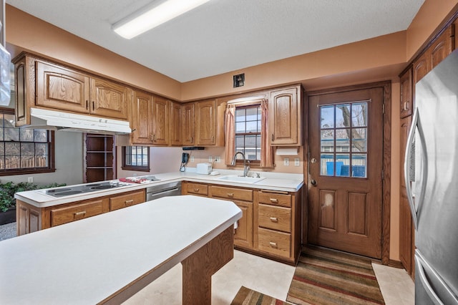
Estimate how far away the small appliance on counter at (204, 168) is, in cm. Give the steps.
Edge pixels: (196, 168), (212, 168)
Actual size ≈ 27.1 cm
Size in pixels = 212 − 196 = 16 px
Focal length ≈ 200 px
Distance = focal length × actual size / size in pixels = 200 × 27.1 / 16 = 338.8 cm
